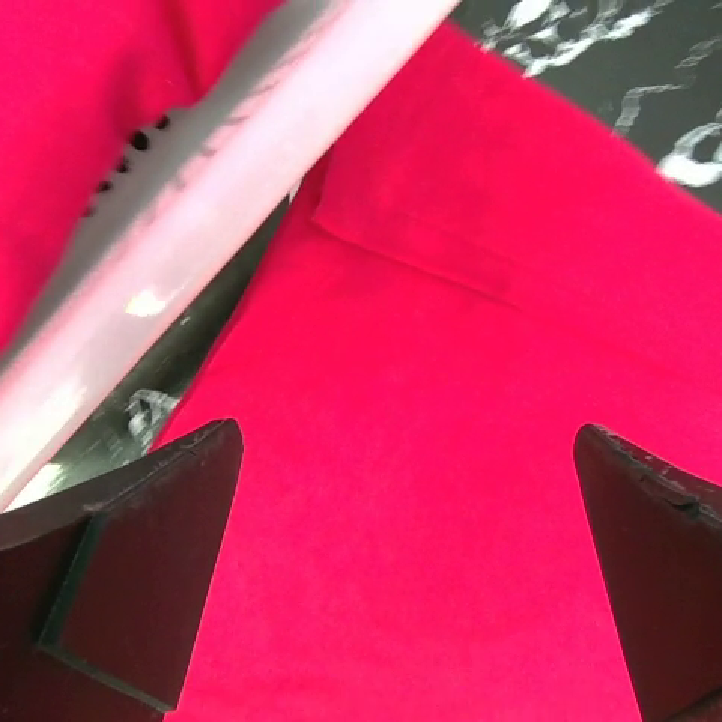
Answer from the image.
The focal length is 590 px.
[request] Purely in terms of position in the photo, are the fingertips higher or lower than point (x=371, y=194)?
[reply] The fingertips are lower in the photo.
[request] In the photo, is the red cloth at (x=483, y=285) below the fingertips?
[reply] No.
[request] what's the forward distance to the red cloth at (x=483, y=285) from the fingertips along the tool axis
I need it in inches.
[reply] Approx. 3.6 inches.
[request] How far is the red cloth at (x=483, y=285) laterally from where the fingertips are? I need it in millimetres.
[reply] It comes to 28 millimetres to the right.
